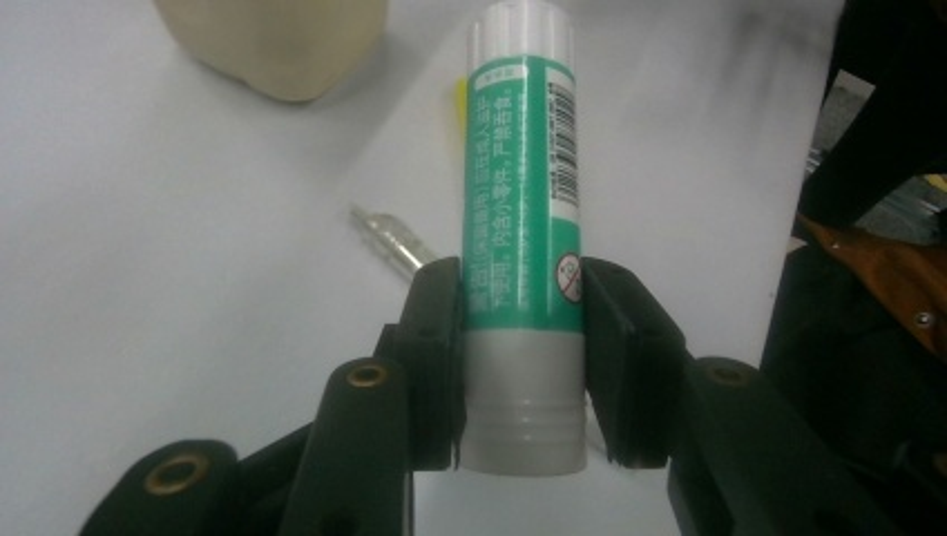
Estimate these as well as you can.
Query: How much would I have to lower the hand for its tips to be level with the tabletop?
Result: The fingertips are 8.0 cm off the tabletop.
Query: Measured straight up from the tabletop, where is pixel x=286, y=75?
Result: Relative to the tabletop, the height of pixel x=286, y=75 is 2.3 cm.
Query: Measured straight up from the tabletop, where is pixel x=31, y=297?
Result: Pixel x=31, y=297 is 0.0 cm above the tabletop.
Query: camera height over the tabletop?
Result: The camera is 18.3 cm above the tabletop.
